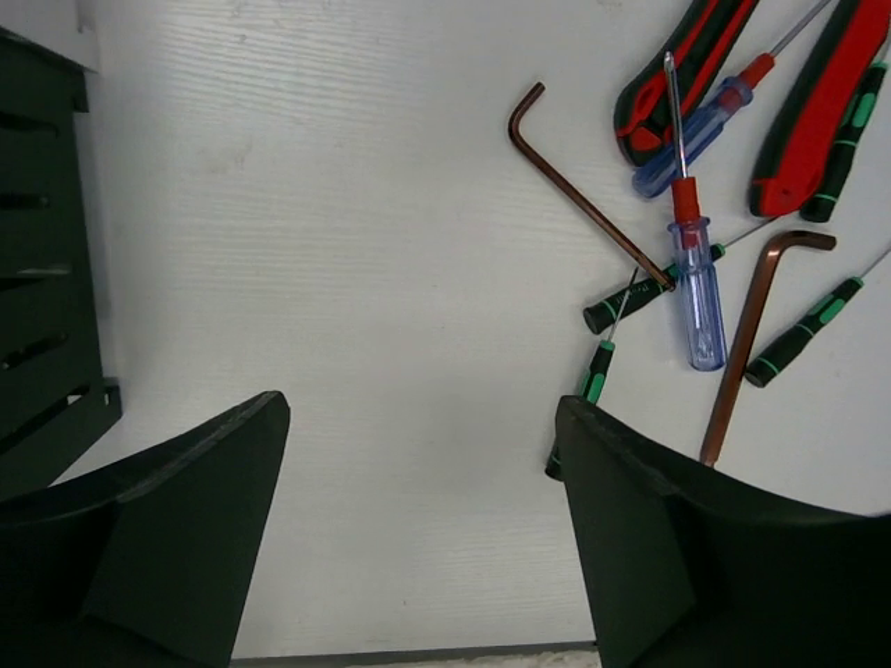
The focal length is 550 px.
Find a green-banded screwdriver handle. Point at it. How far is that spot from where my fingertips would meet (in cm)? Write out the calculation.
Where the fingertips would meet: at (419, 404), depth ≈ 14.9 cm
Green-banded screwdriver handle: at (781, 354), depth ≈ 35.9 cm
Ahead = object depth − fingertip depth = 35.9 − 14.9 = 21.0 cm
Right of the fingertips ≈ 23.3 cm
Down from the fingertips ≈ -0.9 cm
Total distance = √(ahead² + right² + down²) = √(21.0² + 23.3² + (-0.9)²) = 31.4 cm
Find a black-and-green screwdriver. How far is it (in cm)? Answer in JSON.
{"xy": [595, 379], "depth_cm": 34.0}
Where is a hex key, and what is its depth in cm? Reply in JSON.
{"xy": [554, 177], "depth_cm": 31.2}
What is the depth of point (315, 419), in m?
0.335
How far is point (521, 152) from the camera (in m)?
0.311
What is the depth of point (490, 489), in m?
0.366
